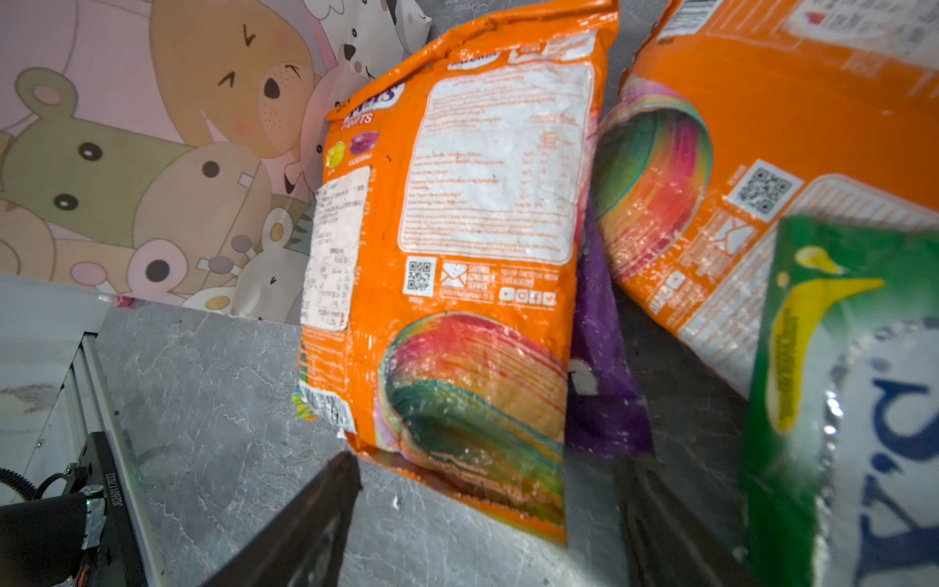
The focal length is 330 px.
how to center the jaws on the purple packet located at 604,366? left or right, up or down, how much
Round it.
Right by 4 centimeters, then up by 2 centimeters
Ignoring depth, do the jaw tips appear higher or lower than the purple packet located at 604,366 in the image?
Lower
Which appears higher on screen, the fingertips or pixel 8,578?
The fingertips
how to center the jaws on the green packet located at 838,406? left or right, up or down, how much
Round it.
Right by 7 centimeters, then up by 4 centimeters
